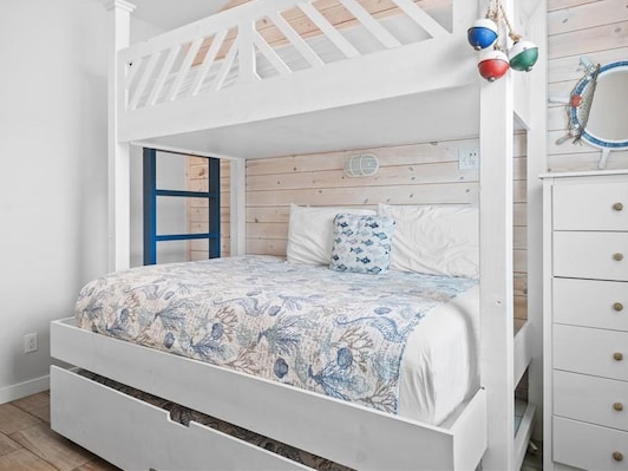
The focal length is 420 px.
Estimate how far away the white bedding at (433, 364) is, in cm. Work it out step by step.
Edges: (439, 304), (439, 424)
Real size ~ 30.4 cm
Size in the image = 424 - 304 = 120 px
Depth = focal length * real size / size in the image = 420 * 30.4 / 120 = 106.4 cm
